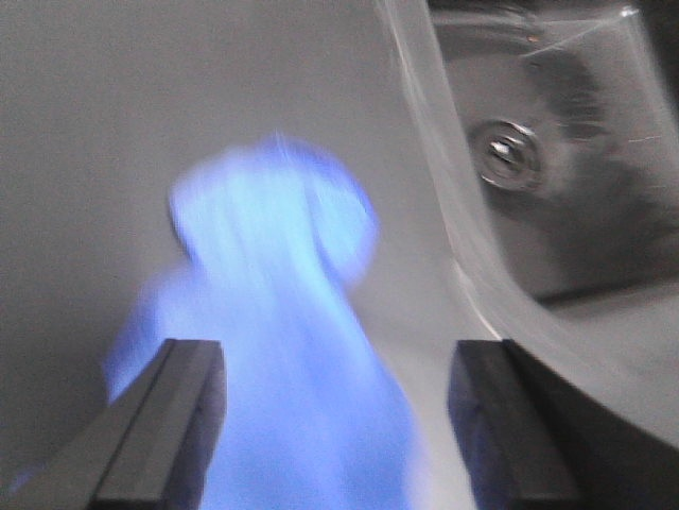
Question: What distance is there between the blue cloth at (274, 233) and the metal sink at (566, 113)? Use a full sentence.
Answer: distance from the blue cloth at (274, 233) to the metal sink at (566, 113) is roughly 0.563 metres

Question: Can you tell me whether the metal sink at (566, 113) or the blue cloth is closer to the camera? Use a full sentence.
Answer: Looking at the metal sink at (566, 113) and the blue cloth, the camera sits closer to the blue cloth.

